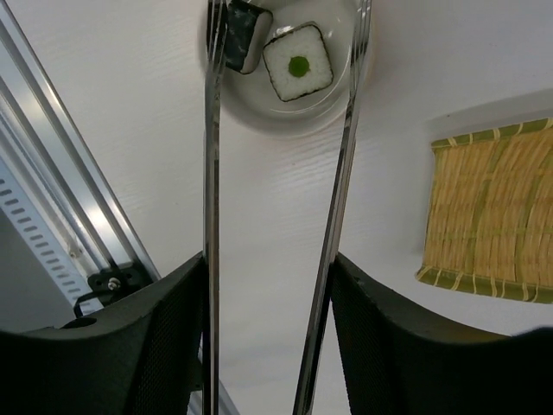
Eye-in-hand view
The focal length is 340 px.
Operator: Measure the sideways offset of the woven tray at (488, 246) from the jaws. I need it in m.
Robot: right 0.186
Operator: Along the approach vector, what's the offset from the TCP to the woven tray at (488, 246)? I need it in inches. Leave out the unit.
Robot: 3.2
